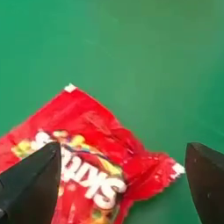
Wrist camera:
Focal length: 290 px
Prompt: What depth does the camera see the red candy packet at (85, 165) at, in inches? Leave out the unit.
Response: 5.2

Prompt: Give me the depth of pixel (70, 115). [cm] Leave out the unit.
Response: 15.3

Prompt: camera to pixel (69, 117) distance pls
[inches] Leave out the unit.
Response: 6.0

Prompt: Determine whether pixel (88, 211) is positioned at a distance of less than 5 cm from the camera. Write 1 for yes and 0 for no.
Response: 0

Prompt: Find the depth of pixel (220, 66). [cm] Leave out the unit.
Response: 17.0

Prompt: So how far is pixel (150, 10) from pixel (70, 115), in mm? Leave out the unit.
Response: 96

